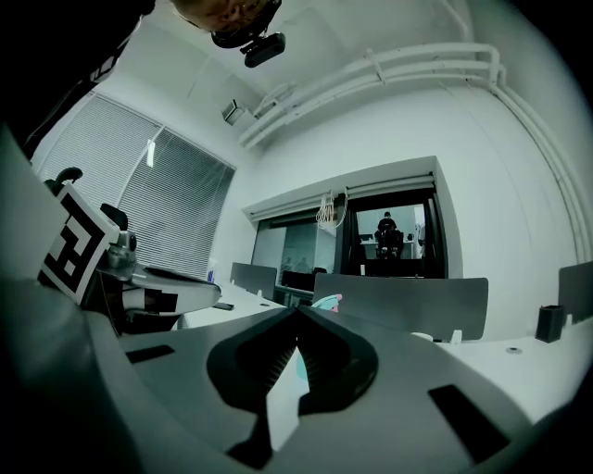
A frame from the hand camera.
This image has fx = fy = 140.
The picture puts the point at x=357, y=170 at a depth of 94 centimetres.
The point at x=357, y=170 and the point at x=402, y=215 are 61 centimetres apart.
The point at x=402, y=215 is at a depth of 109 centimetres.
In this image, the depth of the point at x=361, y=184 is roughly 106 centimetres.
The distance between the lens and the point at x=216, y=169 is 163 centimetres.
